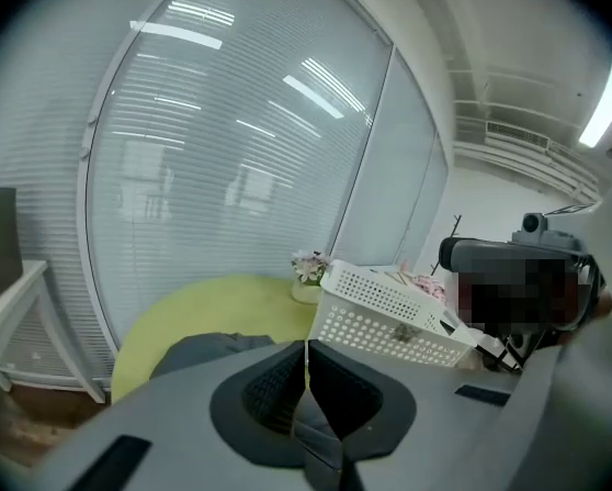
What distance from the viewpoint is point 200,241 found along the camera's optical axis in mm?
537

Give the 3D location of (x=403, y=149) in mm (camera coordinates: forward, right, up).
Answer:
(1079, 731, 741)

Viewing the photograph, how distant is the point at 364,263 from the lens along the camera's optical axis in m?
1.303

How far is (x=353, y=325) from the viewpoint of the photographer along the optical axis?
0.909 feet

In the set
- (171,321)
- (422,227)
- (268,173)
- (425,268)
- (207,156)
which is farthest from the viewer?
(425,268)

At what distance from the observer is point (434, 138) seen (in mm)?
1380

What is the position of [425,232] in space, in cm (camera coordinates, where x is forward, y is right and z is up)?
(212.4, 173.4, 22.0)

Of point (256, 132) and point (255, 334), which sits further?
point (256, 132)

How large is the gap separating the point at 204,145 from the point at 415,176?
1632 millimetres

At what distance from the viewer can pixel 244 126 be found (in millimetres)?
489

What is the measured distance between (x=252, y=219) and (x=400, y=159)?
46.19 inches

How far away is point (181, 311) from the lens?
14.51 inches

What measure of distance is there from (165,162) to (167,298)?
403 mm

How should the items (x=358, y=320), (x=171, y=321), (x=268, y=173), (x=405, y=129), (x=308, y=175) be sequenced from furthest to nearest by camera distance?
1. (x=405, y=129)
2. (x=308, y=175)
3. (x=268, y=173)
4. (x=171, y=321)
5. (x=358, y=320)

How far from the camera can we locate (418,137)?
3.812ft

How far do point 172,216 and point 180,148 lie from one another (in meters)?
0.213

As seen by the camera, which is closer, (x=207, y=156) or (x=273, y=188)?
(x=207, y=156)

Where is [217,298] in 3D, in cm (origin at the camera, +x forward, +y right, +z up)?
(47.8, -28.4, -16.5)

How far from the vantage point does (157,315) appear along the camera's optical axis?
1.041ft

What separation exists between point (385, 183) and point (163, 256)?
1305 mm

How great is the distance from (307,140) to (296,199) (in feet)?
0.854

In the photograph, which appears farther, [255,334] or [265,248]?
[265,248]

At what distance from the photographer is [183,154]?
41.2 cm
